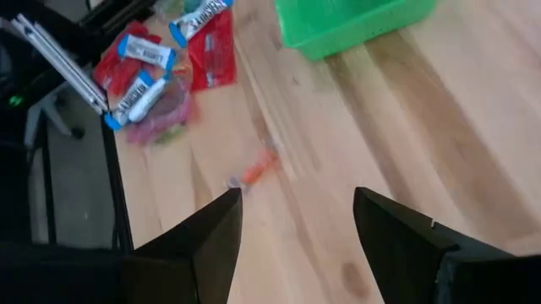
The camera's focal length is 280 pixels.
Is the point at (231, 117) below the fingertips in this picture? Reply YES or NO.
NO

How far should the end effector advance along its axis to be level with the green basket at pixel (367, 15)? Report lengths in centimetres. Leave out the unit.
17.4

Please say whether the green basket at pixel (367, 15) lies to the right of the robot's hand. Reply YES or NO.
YES

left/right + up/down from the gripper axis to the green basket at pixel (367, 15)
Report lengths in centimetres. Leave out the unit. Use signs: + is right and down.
7.0, -8.4

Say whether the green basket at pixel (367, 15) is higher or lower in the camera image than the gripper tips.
higher

